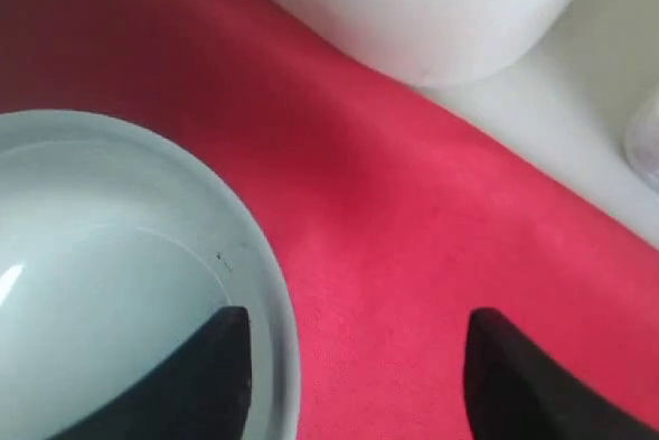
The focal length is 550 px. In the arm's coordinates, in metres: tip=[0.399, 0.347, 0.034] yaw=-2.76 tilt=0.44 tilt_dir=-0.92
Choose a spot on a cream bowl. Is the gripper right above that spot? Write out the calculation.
Cream bowl: pixel (101, 283)
Where the gripper would land: (377, 315)
Offset right in the image ~ -0.085 m
Offset up in the image ~ 0.008 m
Image right, in the arm's axes = (cos(yaw), sin(yaw)) = (cos(-2.76), sin(-2.76)) = (-0.928, -0.372)
Image up, in the arm's axes = (-sin(yaw), cos(yaw)) = (0.372, -0.928)
Move = offset right * image right + offset up * image up = -0.085 * (-0.928, -0.372) + 0.008 * (0.372, -0.928) = (0.082, 0.024) m
New position = tip + move = (0.399, 0.347) + (0.082, 0.024) = (0.481, 0.371) m
Length of the move = sqrt(0.082**2 + 0.024**2) = 0.085 m
Lined up (within 0.02 m)? 0.085 >= 0.02, so no
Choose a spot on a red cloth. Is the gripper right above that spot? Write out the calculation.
Red cloth: pixel (425, 227)
Where the gripper would land: (377, 315)
Offset right in the image ~ 0.015 m
Offset up in the image ~ 0.026 m
Image right, in the arm's axes = (cos(yaw), sin(yaw)) = (cos(-2.76), sin(-2.76)) = (-0.928, -0.372)
Image up, in the arm's axes = (-sin(yaw), cos(yaw)) = (0.372, -0.928)
Move = offset right * image right + offset up * image up = 0.015 * (-0.928, -0.372) + 0.026 * (0.372, -0.928) = (-0.004, -0.030) m
New position = tip + move = (0.399, 0.347) + (-0.004, -0.030) = (0.395, 0.317) m
Length of the move = sqrt((-0.004)**2 + (-0.030)**2) = 0.030 m
Lined up (within 0.02 m)? 0.030 >= 0.02, so no
